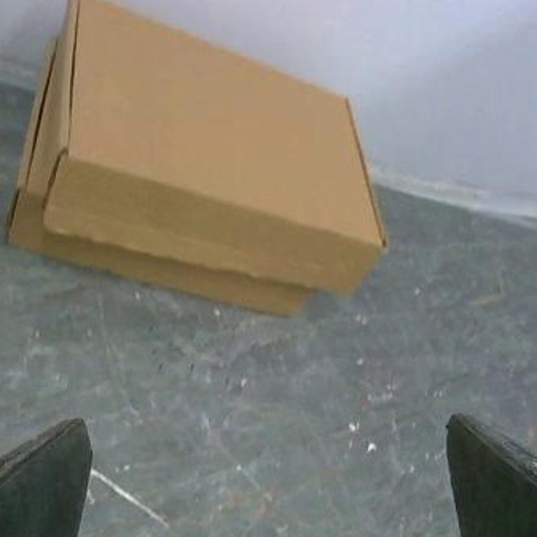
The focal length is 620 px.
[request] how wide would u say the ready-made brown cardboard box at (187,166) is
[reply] ~28.6 cm
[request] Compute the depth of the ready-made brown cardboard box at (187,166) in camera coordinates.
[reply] ~43.6 cm
